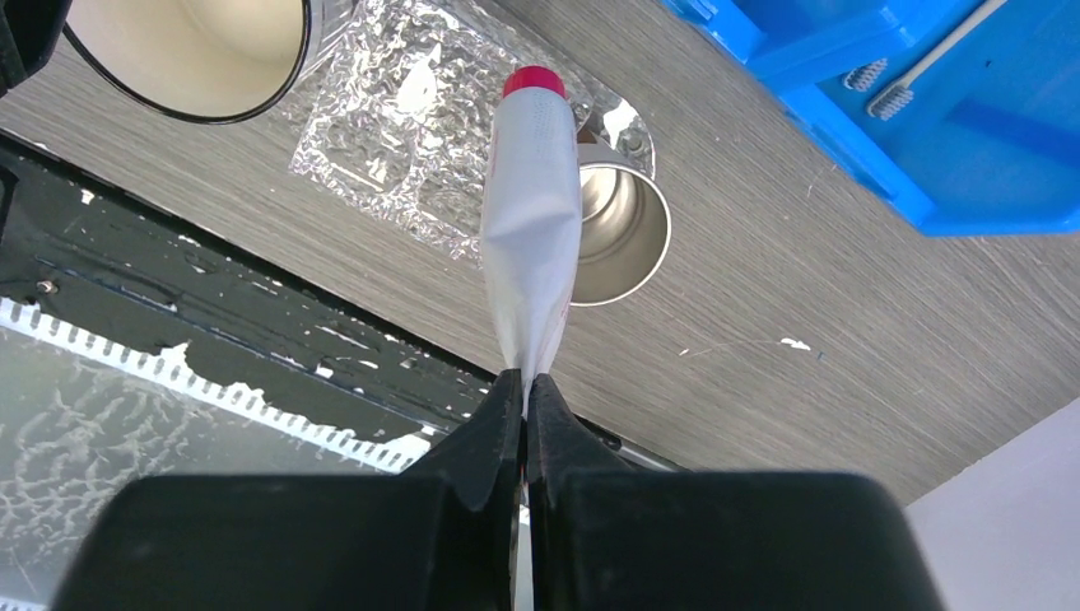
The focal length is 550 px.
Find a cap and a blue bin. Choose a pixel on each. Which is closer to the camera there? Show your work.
Cap: pixel (534, 75), depth: about 19.7 cm
Blue bin: pixel (969, 162), depth: about 30.7 cm
Depths: 19.7 < 30.7
Closer to the camera: cap
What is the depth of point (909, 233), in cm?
38.6
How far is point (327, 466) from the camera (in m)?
0.460
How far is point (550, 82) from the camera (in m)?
0.196
